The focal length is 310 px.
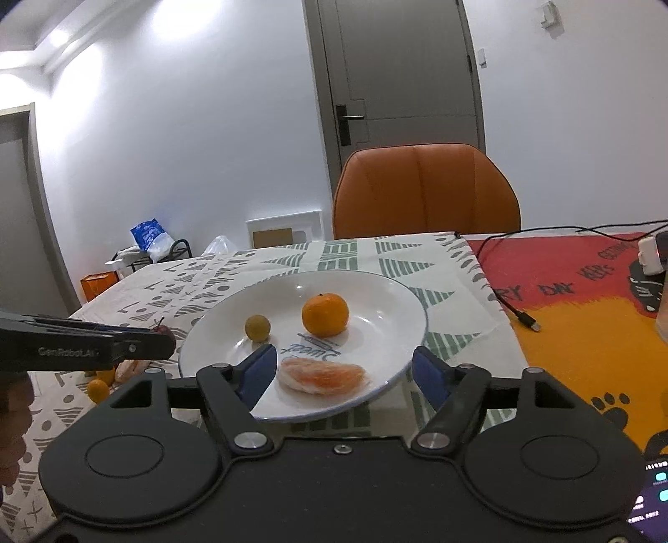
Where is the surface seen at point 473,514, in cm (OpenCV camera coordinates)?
(2.1, 3.8, 3.5)

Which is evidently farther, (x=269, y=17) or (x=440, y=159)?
(x=269, y=17)

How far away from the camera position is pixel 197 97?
1.523m

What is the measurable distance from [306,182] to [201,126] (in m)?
0.765

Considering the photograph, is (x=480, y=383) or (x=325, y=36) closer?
(x=480, y=383)

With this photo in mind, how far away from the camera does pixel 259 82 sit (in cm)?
147.7

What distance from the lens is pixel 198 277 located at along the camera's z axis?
48.8 centimetres

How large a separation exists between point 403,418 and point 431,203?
673 millimetres

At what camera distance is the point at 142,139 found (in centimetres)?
163.8

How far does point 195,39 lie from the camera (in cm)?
135.3

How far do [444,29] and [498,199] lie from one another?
1.317m

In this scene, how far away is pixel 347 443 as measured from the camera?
5.7 cm

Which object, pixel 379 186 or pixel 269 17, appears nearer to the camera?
pixel 379 186

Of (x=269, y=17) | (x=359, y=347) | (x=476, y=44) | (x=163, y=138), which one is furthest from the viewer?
(x=163, y=138)

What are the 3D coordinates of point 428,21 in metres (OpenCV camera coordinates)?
(0.475, -1.410, 1.248)

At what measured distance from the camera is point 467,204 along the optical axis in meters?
0.745

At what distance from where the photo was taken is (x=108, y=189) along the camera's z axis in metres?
1.799

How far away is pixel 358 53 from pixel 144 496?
182.9cm

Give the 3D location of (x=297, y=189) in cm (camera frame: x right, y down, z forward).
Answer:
(-25.8, -49.0, 171.6)

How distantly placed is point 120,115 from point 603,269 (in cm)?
256.8

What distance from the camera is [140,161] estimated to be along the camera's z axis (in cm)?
170.1

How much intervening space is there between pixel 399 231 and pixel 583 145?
2.166ft

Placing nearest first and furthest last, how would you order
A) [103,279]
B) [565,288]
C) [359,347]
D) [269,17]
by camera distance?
[359,347], [565,288], [269,17], [103,279]
